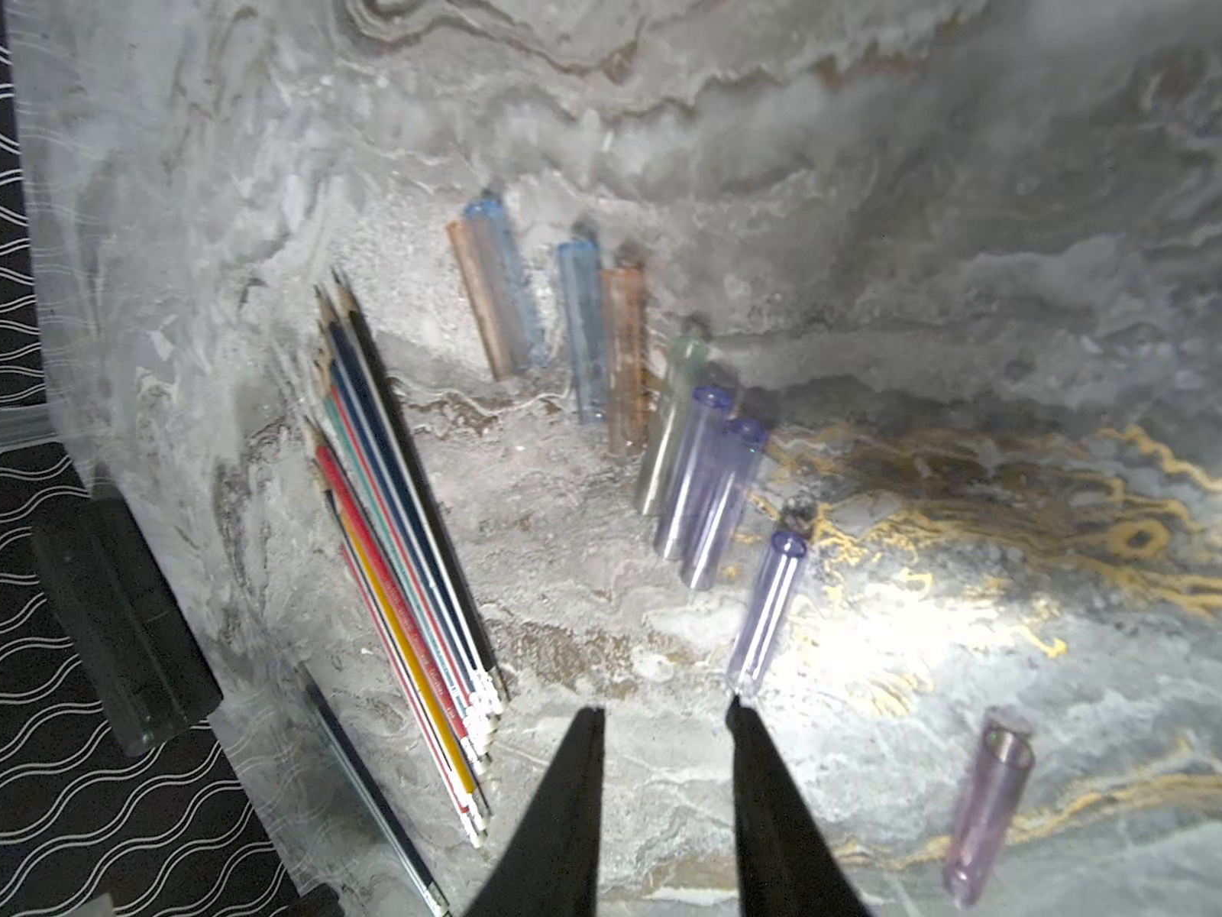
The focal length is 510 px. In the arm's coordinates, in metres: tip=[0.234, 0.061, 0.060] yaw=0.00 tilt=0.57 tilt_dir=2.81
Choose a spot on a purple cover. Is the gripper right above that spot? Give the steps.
Purple cover: at (766, 612)
Where the gripper would land: (781, 597)
Error right in the image ≈ -0.005 m
Error up in the image ≈ -0.006 m
Image right, in the arm's axes = (cos(yaw), sin(yaw)) = (cos(0.00), sin(0.00)) = (1.000, 0.000)
Image up, in the arm's axes = (-sin(yaw), cos(yaw)) = (0.000, 1.000)
Move = error right * image right + error up * image up = -0.005 * (1.000, 0.000) + (-0.006) * (0.000, 1.000) = (-0.005, -0.006) m
New position = tip + move = (0.234, 0.061) + (-0.005, -0.006) = (0.229, 0.055) m
Distance to move = sqrt((-0.005)^2 + (-0.006)^2) = 0.008 m
Lined up (within 0.02 m)? 0.008 < 0.02, so yes
